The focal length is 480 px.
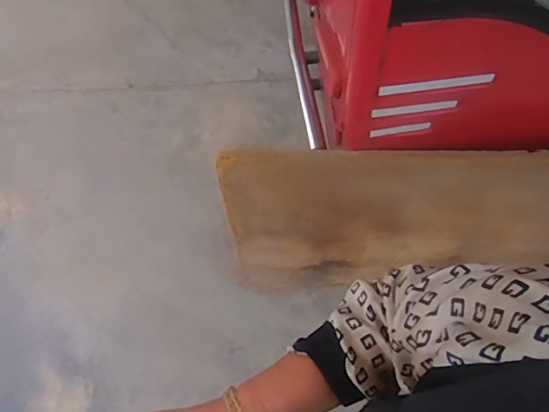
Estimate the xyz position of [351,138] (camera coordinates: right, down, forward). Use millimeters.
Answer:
(159, -139, 982)

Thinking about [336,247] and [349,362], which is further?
[336,247]

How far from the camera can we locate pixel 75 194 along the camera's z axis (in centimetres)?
169.1

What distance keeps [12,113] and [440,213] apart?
155.0 cm

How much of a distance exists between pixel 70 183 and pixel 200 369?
77.6 centimetres

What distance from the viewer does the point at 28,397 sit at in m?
1.471

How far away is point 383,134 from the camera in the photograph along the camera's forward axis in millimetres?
966

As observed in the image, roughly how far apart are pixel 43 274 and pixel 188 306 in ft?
1.590

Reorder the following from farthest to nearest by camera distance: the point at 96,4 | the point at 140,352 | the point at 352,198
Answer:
the point at 96,4 > the point at 140,352 > the point at 352,198

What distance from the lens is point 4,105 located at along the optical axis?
1.878 metres

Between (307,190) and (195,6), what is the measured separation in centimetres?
112.6

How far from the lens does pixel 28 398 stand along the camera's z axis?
4.822ft

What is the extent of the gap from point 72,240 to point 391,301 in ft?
4.539

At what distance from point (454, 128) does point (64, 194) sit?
4.232ft

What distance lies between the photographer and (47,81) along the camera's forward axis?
1.908 meters

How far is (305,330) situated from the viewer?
1.485 meters

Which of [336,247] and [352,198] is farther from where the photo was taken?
[336,247]

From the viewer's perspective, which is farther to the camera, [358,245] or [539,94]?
[358,245]

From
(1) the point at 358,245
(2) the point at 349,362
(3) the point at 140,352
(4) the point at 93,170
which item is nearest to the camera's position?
(2) the point at 349,362

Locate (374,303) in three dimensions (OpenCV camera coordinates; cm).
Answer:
(9.6, 9.3, 45.8)

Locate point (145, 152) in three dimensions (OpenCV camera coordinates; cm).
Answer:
(-44.4, -18.7, 173.8)

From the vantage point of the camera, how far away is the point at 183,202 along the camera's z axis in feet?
5.220

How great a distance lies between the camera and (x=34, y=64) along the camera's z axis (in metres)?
1.933
